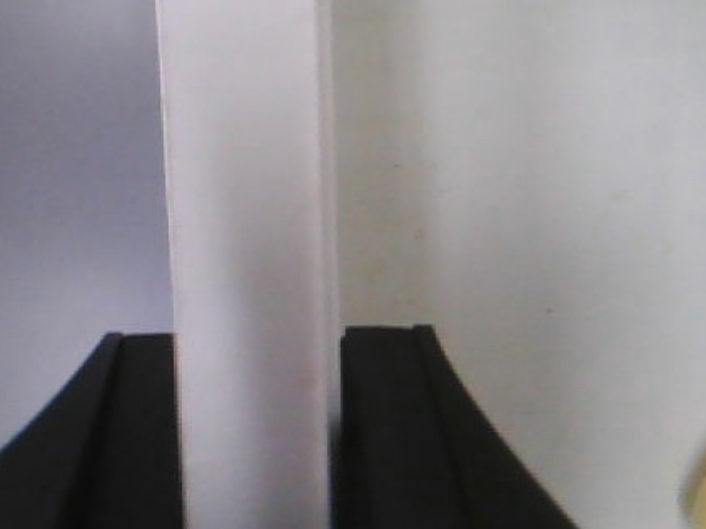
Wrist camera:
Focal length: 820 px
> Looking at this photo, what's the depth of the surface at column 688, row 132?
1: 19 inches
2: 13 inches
2: 13 inches
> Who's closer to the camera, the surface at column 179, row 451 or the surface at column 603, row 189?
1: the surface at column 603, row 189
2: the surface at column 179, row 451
2: the surface at column 179, row 451
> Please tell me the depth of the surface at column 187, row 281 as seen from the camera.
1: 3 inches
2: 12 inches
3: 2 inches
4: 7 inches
1: 3 inches
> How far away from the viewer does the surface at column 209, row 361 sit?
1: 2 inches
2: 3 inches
2: 3 inches
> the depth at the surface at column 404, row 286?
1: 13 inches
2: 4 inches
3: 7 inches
1: 13 inches
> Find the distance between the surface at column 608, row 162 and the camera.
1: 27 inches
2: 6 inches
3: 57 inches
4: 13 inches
4: 13 inches
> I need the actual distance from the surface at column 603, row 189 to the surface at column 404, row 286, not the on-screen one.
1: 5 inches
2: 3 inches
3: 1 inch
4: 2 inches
2: 3 inches
